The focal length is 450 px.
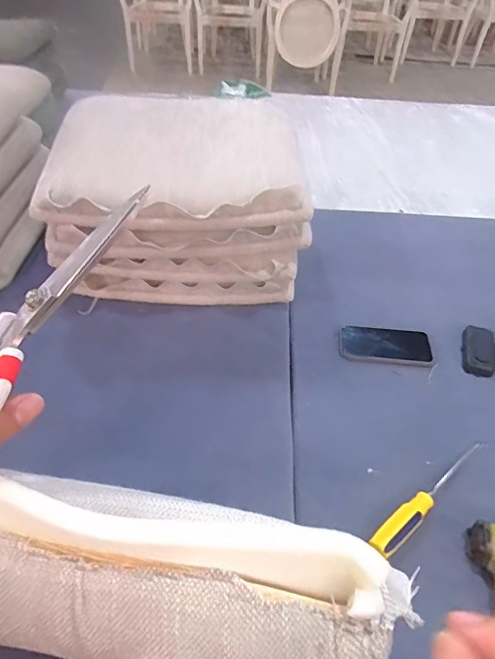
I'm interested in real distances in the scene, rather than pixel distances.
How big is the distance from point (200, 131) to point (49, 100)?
1039mm

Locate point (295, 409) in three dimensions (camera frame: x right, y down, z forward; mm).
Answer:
(78, 132, 743)

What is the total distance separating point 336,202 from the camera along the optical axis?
147.2 centimetres

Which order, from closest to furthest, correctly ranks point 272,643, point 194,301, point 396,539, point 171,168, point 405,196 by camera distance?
point 272,643
point 396,539
point 171,168
point 194,301
point 405,196

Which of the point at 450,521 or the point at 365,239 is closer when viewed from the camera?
the point at 450,521

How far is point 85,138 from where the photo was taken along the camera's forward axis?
81.7cm

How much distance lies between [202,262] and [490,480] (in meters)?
0.573

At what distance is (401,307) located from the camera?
0.926 metres

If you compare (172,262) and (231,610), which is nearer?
(231,610)

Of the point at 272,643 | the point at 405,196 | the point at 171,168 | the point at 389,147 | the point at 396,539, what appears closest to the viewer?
the point at 272,643

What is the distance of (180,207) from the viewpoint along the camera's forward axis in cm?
71.1

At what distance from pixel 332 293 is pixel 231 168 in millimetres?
323

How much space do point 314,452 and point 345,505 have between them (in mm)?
89

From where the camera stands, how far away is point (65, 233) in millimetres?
742

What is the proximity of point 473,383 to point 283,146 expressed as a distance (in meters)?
0.543

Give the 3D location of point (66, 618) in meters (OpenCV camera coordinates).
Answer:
(-0.079, 0.126, 0.198)

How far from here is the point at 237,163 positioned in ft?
2.598

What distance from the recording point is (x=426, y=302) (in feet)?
3.077

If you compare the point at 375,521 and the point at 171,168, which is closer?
the point at 375,521

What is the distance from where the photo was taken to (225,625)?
192 mm

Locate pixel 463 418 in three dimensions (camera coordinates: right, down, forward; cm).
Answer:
(35.2, 14.5, 74.0)

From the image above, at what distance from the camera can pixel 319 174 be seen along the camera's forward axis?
64.55 inches

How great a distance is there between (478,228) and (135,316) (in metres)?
0.866
